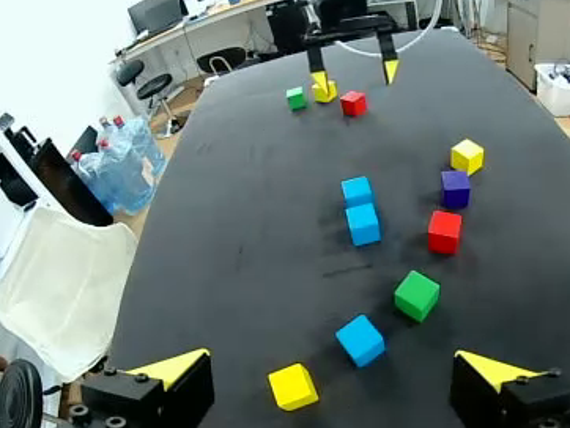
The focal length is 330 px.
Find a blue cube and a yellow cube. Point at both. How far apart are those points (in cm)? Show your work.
Blue cube: pixel (361, 340), depth ≈ 26.6 cm
Yellow cube: pixel (295, 387), depth ≈ 25.1 cm
Difference across the image ≈ 6.6 cm
Depth difference = 26.6 − 25.1 = 1.5 cm
Straight-line distance = √(difference across the image² + depth difference²) = √(6.6² + 1.5²) = 6.8 cm
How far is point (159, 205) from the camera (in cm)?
49.7
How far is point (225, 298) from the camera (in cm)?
35.6
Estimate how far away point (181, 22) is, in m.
2.126
